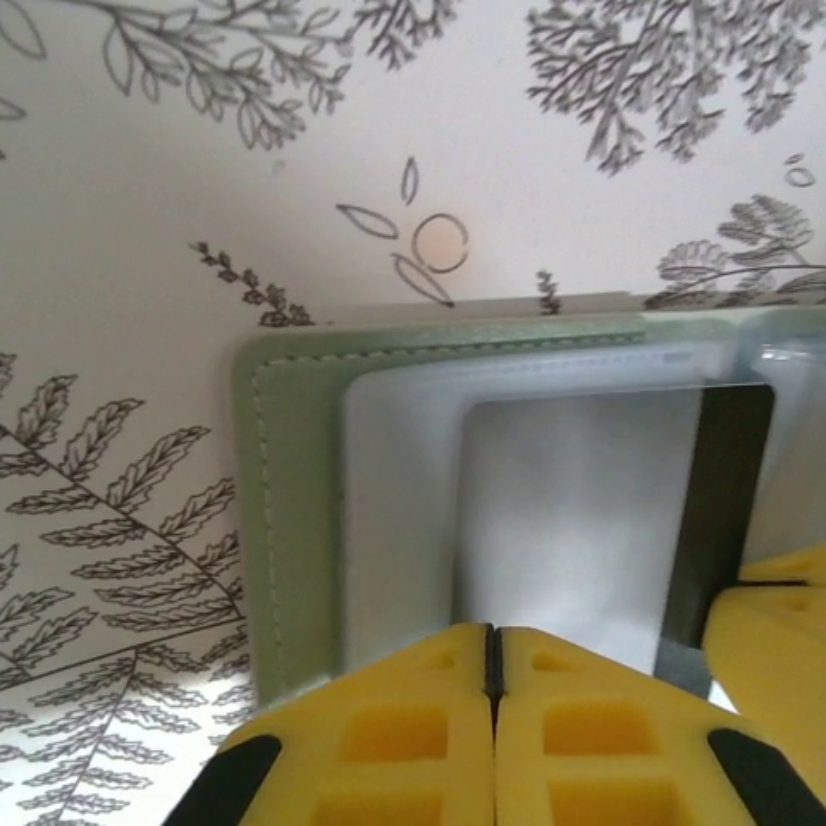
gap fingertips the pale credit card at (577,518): 1 inch
